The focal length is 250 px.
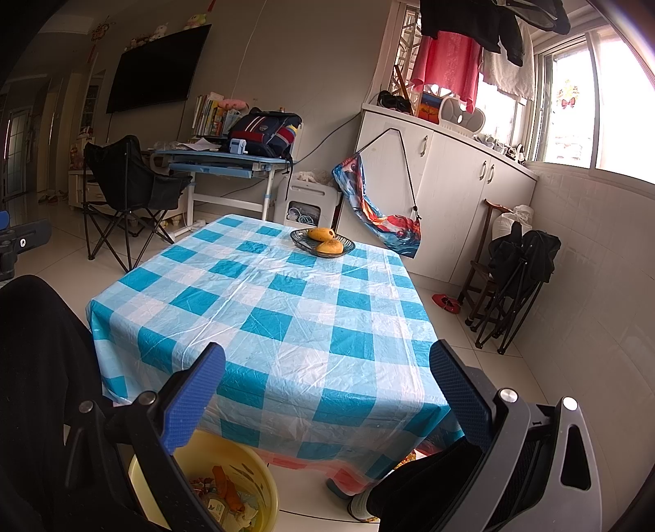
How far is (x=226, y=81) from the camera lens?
4.205 feet

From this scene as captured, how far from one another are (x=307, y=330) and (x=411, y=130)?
127.6 centimetres

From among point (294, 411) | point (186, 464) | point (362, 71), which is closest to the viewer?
point (294, 411)

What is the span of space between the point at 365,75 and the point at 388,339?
1633mm

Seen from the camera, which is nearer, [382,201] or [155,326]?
[155,326]

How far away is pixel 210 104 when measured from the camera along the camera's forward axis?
1.21 meters

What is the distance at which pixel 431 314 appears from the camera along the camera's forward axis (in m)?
1.27

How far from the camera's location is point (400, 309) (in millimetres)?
396

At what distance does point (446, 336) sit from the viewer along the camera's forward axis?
1116 millimetres

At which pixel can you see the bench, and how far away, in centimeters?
[287,311], 33.4 centimeters

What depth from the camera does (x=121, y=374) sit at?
24.4 cm

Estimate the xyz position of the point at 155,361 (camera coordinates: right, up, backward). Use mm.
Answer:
(-195, -99, -225)

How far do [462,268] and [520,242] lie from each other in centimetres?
52.0

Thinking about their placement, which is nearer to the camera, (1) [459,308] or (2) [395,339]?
(2) [395,339]

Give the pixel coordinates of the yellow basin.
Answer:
(262, 487)

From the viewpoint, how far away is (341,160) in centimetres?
146.2

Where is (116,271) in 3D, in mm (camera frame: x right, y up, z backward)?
(-1050, 16, -930)

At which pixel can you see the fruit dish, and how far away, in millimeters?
(301, 241), 580 millimeters

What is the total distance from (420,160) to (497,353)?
3.622 feet

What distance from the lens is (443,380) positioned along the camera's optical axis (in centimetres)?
9.5
